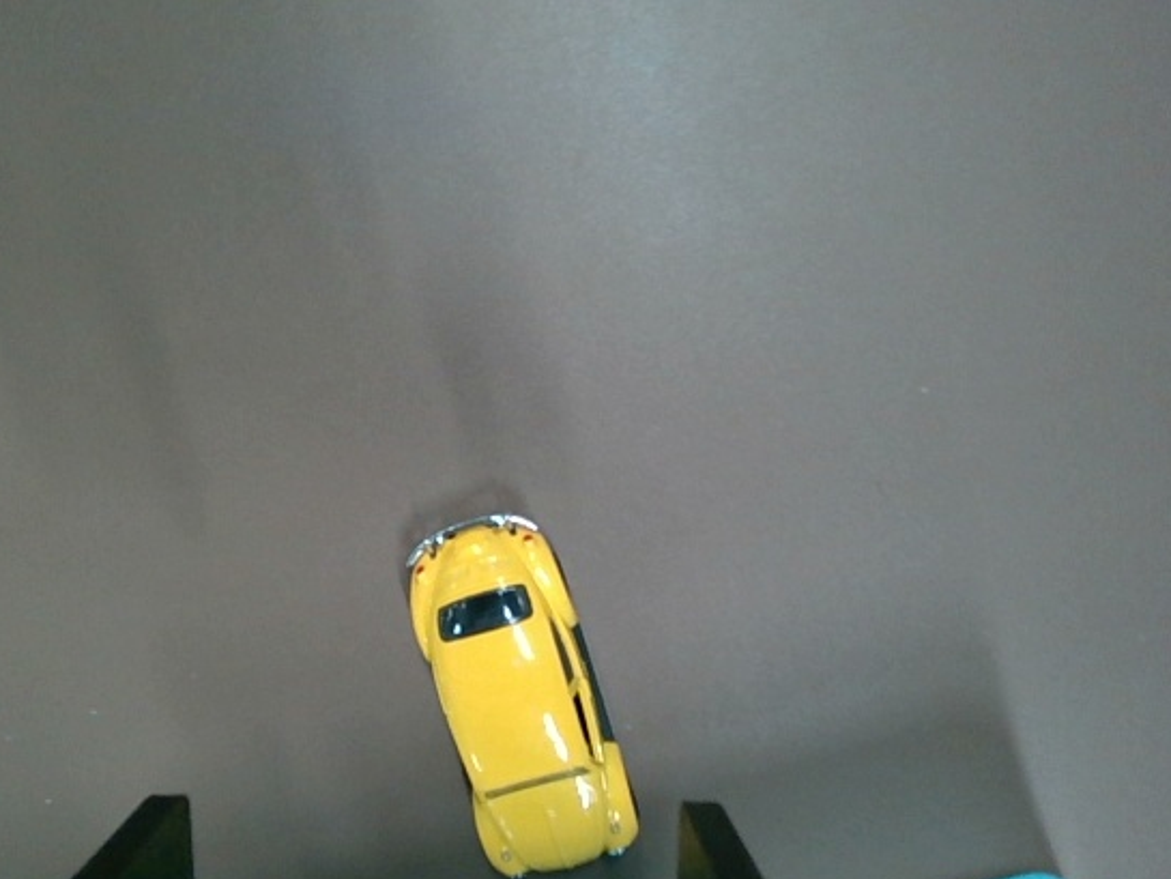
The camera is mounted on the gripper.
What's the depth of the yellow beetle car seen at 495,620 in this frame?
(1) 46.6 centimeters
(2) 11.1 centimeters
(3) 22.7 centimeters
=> 3
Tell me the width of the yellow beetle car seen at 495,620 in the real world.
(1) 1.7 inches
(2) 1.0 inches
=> 1
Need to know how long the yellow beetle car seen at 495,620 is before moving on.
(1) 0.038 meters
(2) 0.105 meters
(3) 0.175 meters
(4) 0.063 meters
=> 2
